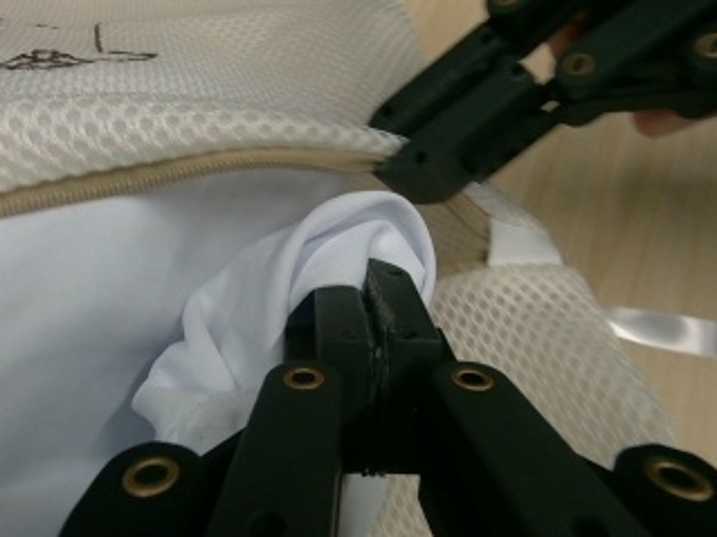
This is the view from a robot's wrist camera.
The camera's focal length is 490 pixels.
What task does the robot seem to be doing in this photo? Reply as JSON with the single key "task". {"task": "putting fabric into or taking it out of a mesh bag"}
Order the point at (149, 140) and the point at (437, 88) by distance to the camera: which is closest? The point at (149, 140)
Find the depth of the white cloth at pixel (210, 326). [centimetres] Approximately 9.9 centimetres
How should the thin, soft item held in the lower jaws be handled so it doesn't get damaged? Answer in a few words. Grip gently, avoid snagging it
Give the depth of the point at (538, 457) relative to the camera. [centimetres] Approximately 5.6 centimetres
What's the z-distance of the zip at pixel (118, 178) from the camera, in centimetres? Approximately 8.4 centimetres
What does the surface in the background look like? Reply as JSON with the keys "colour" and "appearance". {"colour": "light brown", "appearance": "wood-like"}
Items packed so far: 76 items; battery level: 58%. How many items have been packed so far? So far, 76 items have been packed.
